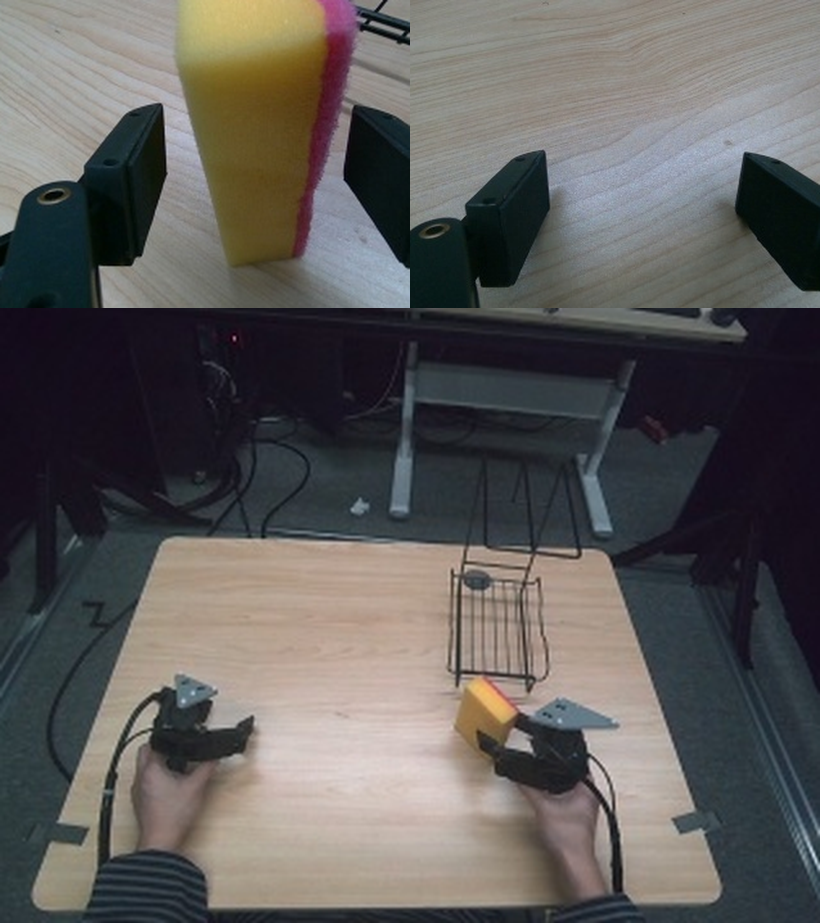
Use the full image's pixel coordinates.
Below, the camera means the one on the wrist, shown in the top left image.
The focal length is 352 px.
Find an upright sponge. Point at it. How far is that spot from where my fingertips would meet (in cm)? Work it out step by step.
Where the fingertips would meet: pixel (254, 139), depth ~ 11.2 cm
Upright sponge: pixel (260, 78), depth ~ 5.9 cm
Ahead = object depth - fingertip depth = 5.9 - 11.2 = -5.3 cm
Right of the fingertips ~ -0.3 cm
Down from the fingertips ~ -1.3 cm
Straight-line distance = sqrt(ahead**2 + right**2 + down**2) = sqrt((-5.3)**2 + (-0.3)**2 + (-1.3)**2) = 5.5 cm
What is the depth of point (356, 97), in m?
0.186
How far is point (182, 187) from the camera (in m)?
0.162
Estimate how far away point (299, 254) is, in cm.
13.5
